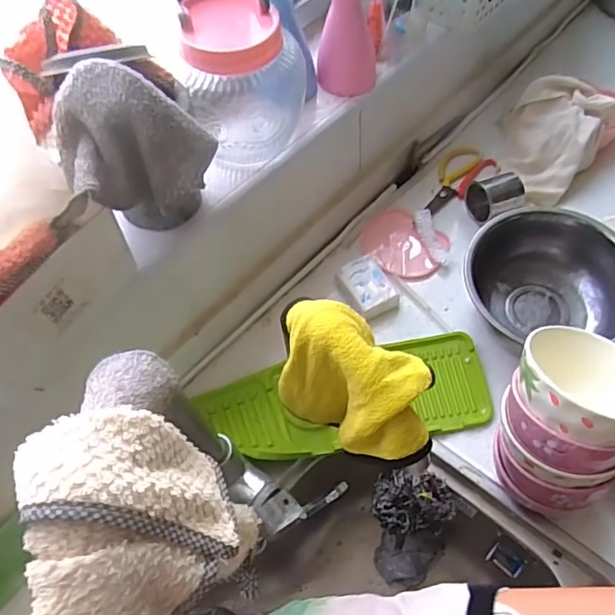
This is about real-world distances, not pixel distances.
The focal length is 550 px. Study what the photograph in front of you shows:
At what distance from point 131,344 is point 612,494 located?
51.0cm

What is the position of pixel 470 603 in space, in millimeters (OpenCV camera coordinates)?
(102, 187, 324)

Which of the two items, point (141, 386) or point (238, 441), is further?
point (238, 441)

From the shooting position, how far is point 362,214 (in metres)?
0.75

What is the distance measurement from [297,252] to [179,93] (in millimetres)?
250

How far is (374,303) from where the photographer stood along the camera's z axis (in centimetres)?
65.2

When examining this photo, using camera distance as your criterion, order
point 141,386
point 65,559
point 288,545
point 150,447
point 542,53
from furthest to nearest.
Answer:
1. point 542,53
2. point 288,545
3. point 141,386
4. point 150,447
5. point 65,559

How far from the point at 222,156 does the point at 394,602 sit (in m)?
0.45

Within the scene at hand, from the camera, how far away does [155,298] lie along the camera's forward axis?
557 millimetres

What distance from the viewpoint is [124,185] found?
451 mm

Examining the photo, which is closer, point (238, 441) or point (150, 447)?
point (150, 447)

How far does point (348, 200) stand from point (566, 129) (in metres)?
0.32

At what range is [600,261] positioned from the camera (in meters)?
0.64

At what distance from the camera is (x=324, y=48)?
2.084ft

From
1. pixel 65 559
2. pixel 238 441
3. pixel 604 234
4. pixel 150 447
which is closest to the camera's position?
pixel 65 559

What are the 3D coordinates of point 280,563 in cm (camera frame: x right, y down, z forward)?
(-3.3, 33.5, 70.9)

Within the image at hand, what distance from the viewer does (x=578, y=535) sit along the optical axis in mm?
504

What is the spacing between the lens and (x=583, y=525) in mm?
511

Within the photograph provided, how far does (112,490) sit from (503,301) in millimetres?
548

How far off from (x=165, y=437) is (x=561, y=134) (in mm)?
699

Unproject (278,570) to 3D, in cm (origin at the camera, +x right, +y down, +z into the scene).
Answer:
(-3.7, 34.6, 71.0)

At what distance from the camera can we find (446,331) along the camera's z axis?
2.134 feet

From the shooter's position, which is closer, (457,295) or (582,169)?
(457,295)
